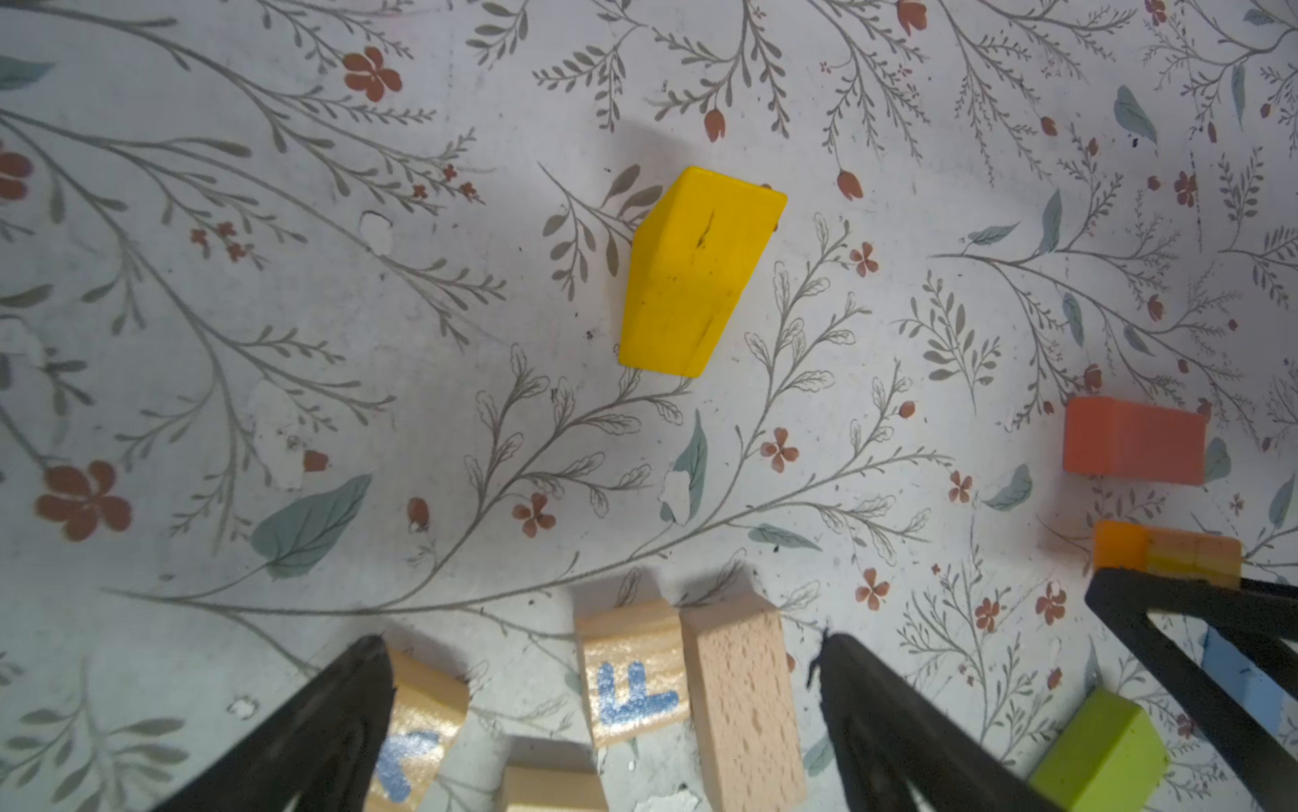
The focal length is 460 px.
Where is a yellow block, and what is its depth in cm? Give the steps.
Position in the image: (705, 232)
Edge pixels: (636, 367), (731, 178)
Apparent size = sqrt((731 - 636)^2 + (367 - 178)^2) = 212 px
Real size: about 5.7 cm
Distance from the camera = focal length * real size / apparent size = 460 * 5.7 / 212 = 12.4 cm
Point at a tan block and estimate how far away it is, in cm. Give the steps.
Position in the image: (746, 723)
Edge pixels: (693, 713), (792, 698)
Apparent size = sqrt((792 - 693)^2 + (713 - 698)^2) = 100 px
Real size: about 3.2 cm
Distance from the camera = focal length * real size / apparent size = 460 * 3.2 / 100 = 14.7 cm
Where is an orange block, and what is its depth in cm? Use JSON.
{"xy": [1133, 441], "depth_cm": 18.4}
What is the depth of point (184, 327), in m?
0.12
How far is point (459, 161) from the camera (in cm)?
13.6
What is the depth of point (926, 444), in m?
0.18
